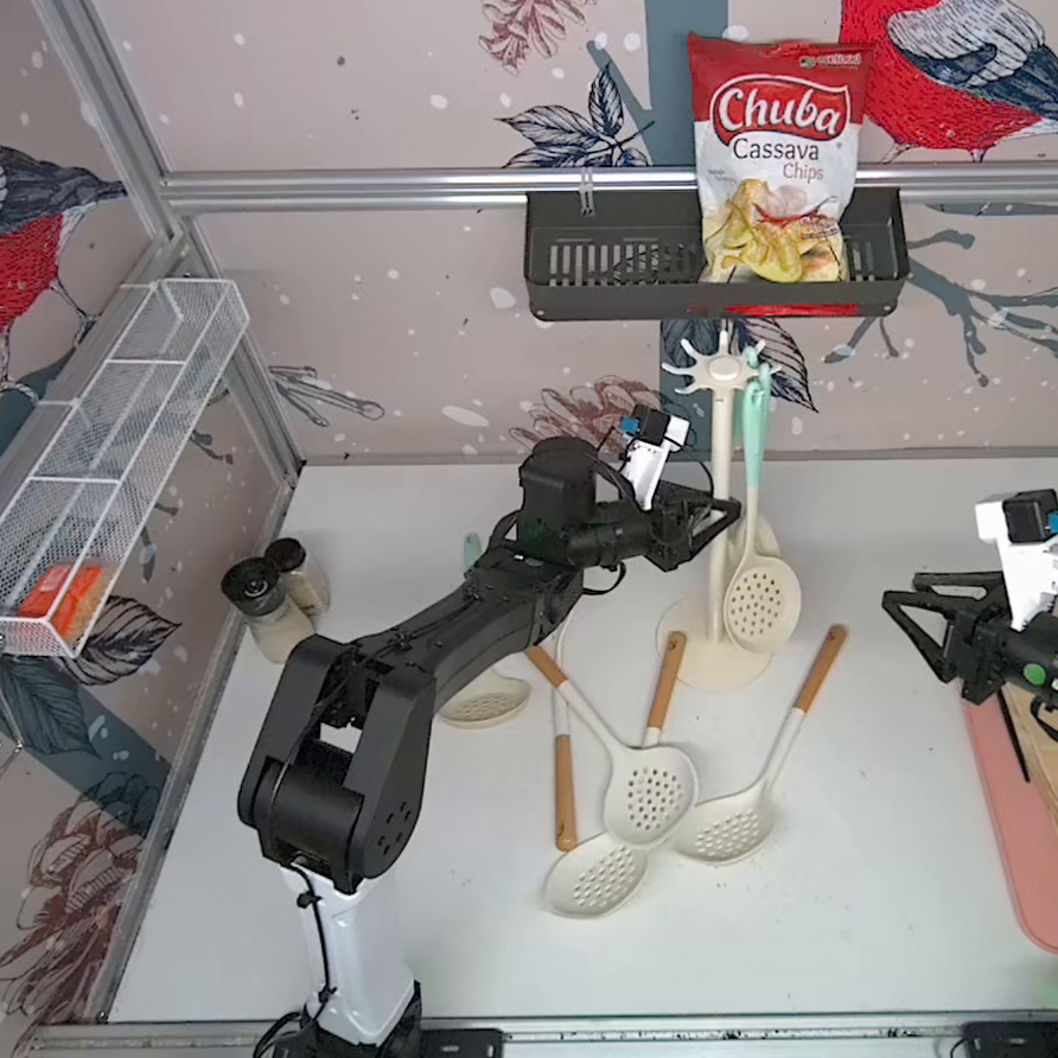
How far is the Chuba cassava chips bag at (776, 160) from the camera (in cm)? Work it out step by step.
True size ≈ 22.8 cm
Opposite edges: (776, 39), (776, 281)
Apparent size = 281 - 39 = 242 px
Focal length ≈ 860 px
Depth = focal length · true size / apparent size = 860 · 22.8 / 242 = 81.0 cm
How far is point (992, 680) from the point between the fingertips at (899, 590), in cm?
10.5
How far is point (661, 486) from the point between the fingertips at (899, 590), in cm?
23.6
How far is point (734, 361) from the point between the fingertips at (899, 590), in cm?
23.9
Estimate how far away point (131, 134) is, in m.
0.883
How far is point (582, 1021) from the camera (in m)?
0.779
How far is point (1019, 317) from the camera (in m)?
1.145
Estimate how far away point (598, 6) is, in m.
0.846
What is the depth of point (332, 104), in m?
0.902
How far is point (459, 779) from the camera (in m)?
0.926
